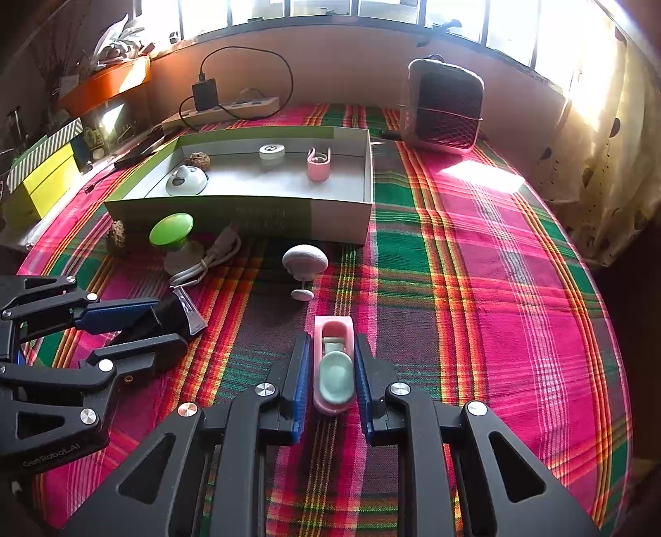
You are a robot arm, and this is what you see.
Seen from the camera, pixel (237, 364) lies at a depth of one hundred twenty-one millimetres.
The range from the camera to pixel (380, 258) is one hundred sixty-eight millimetres.
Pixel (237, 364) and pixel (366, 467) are eighty-two millimetres apart.
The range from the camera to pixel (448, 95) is two hundred thirty-two millimetres.
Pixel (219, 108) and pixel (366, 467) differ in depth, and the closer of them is pixel (366, 467).
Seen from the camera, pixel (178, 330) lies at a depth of one hundred sixteen millimetres.
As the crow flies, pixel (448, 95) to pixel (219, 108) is four hundred nine millimetres.
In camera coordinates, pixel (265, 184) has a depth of two hundred twenty-six millimetres.
